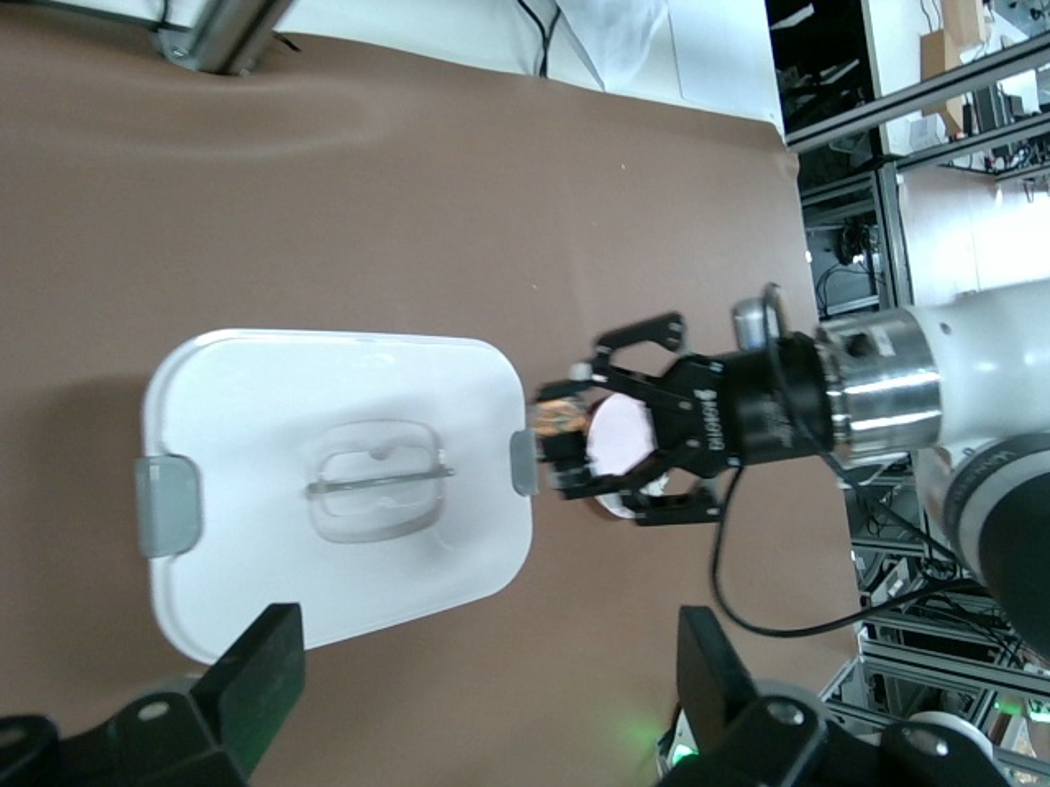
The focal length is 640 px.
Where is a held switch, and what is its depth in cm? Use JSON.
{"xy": [568, 440], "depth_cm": 44.4}
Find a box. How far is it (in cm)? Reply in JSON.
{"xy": [264, 556], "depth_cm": 45.2}
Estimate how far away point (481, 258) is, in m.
0.802
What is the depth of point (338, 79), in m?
0.686
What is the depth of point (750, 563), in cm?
117.1
